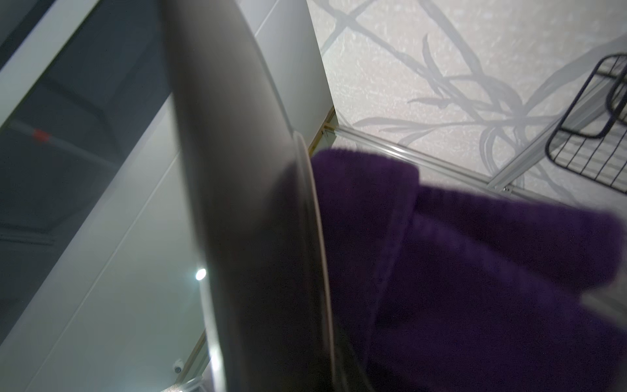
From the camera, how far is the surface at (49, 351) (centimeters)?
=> 129.6cm.
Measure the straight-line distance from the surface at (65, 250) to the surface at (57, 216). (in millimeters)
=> 330mm.
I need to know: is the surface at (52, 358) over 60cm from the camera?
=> Yes.
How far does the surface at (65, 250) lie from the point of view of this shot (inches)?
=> 47.5in.
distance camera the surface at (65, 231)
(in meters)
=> 1.296m.
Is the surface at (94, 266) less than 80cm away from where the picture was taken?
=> No.
